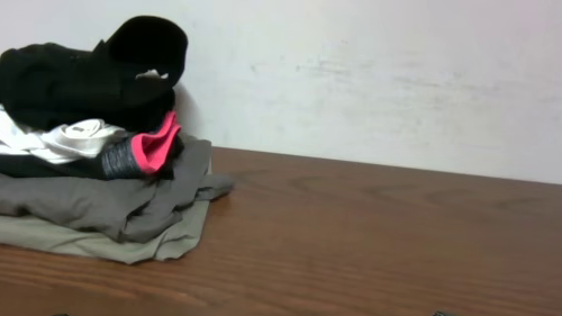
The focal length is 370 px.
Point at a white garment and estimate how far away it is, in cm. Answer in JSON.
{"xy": [75, 141], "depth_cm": 37.6}
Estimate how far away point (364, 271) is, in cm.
38.3
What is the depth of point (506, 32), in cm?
51.7
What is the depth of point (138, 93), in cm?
41.2
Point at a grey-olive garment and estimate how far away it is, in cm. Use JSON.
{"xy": [126, 208], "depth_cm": 33.8}
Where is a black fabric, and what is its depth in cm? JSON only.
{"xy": [59, 84], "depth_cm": 39.7}
